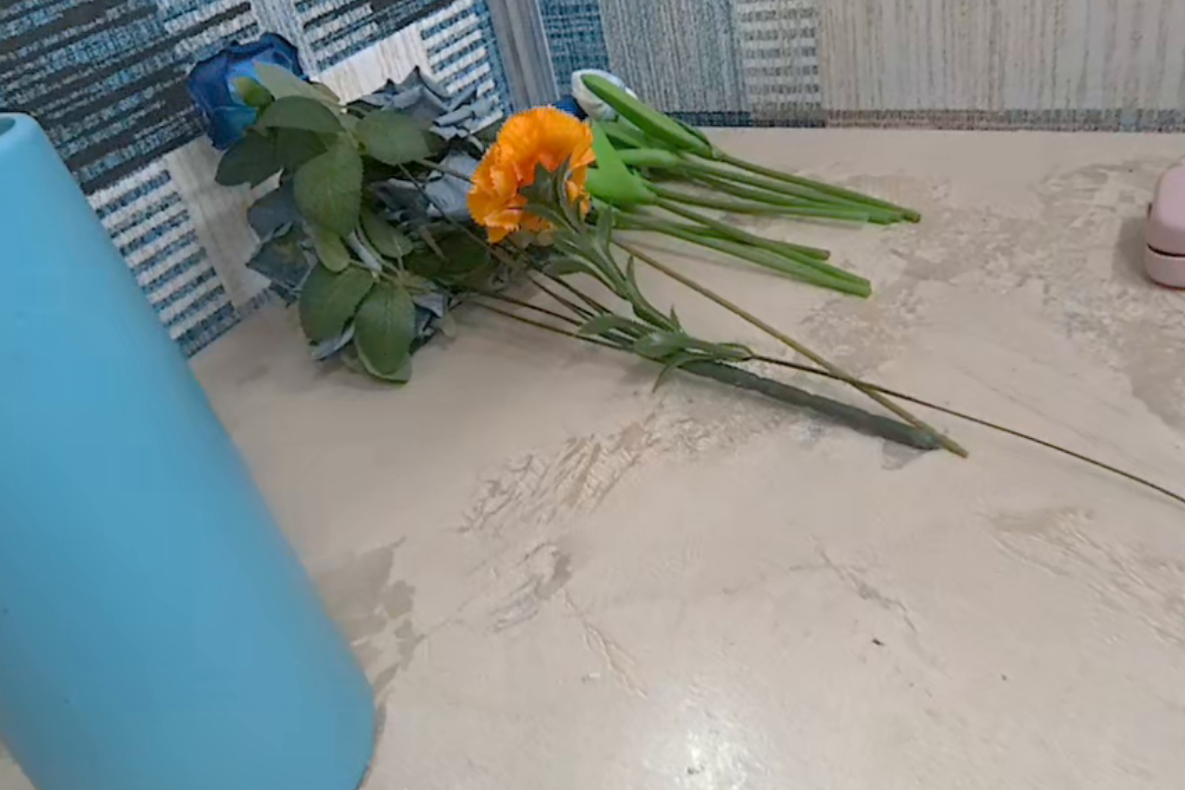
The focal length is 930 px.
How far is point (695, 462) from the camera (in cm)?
42.0
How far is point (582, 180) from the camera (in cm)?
51.3
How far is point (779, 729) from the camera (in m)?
0.304
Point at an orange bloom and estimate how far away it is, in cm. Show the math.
Position in the image: (530, 168)
Edge pixels: (468, 191), (595, 155)
Span in the image = sqrt((595 - 468)^2 + (191 - 155)^2) = 132 px
True span ≈ 7.0 cm
Distance = focal length * true span / span in the image = 930 * 7.0 / 132 = 49.3 cm
